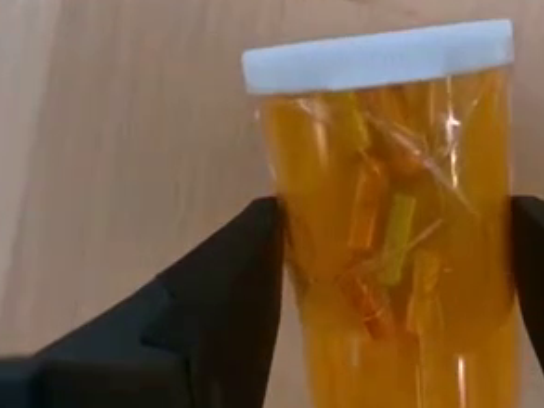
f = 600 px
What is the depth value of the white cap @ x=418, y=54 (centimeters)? Roughly 8.8 centimeters.
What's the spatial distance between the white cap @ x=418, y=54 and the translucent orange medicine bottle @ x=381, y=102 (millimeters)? Roughly 9 millimeters.
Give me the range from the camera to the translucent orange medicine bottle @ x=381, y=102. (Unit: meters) Roughly 0.089 meters.
